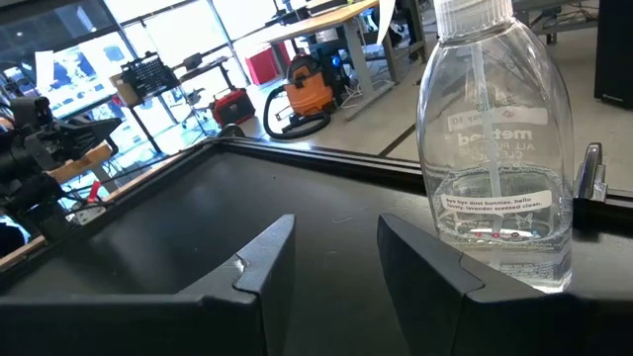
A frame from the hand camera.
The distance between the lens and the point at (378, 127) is 263.7 centimetres.
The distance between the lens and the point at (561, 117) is 15.1 centimetres.
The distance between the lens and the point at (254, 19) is 425.7 centimetres.
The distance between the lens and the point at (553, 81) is 14.9 centimetres.
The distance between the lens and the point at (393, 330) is 24.7 centimetres.
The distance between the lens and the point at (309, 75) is 334.1 centimetres.
